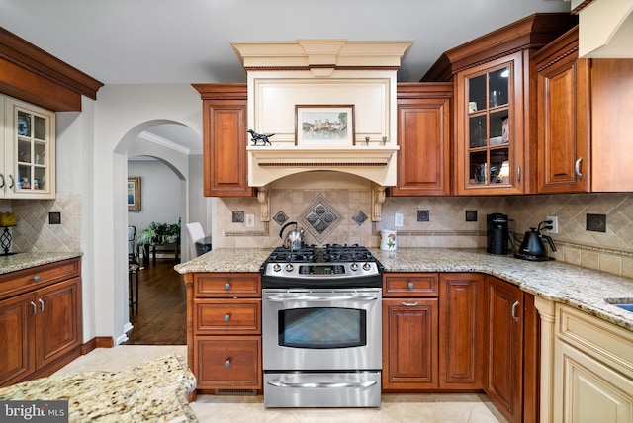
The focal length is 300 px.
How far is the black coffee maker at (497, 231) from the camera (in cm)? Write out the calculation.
Edges: (497, 212), (497, 254)
Physical span ≈ 32.9 cm
Apparent span = 254 - 212 = 42 px
Distance from the camera = focal length * physical span / apparent span = 300 * 32.9 / 42 = 235.0 cm
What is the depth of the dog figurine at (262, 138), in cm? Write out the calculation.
Edges: (247, 131), (273, 136)
Physical span ≈ 19.7 cm
Apparent span = sqrt((273 - 247)^2 + (136 - 131)^2) = 26 px
Distance from the camera = focal length * physical span / apparent span = 300 * 19.7 / 26 = 227.3 cm
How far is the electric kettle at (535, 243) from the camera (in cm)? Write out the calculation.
Edges: (516, 250), (556, 250)
Physical span ≈ 28.2 cm
Apparent span = 556 - 516 = 40 px
Distance from the camera = focal length * physical span / apparent span = 300 * 28.2 / 40 = 211.5 cm
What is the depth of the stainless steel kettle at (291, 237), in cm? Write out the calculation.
Edges: (292, 221), (292, 250)
Physical span ≈ 24.0 cm
Apparent span = 250 - 221 = 29 px
Distance from the camera = focal length * physical span / apparent span = 300 * 24.0 / 29 = 248.3 cm
